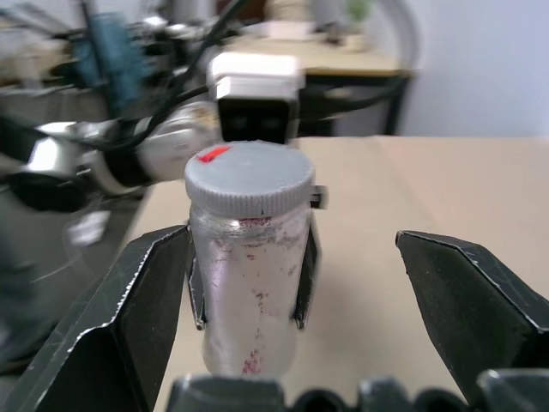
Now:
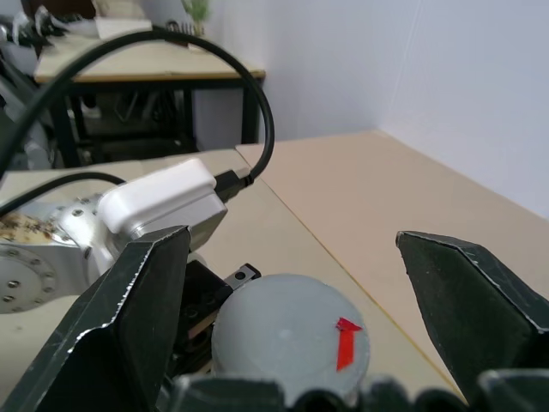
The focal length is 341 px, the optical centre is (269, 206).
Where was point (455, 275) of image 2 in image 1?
on the gripper
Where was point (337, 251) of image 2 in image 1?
hidden
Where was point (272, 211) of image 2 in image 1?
[403, 195]
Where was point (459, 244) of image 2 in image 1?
on the gripper
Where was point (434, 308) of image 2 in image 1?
on the gripper
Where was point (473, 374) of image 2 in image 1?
on the gripper
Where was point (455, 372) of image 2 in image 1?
on the gripper
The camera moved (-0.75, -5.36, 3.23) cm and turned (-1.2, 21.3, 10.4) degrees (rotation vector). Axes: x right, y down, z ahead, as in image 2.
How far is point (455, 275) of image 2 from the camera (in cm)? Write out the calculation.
Match in image 1: it moves with the camera, so can't triangulate
Depth by eye ≈ 7.5 cm
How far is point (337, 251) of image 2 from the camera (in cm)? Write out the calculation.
Match in image 1: hidden, so can't triangulate
Depth by eye ≈ 45.0 cm
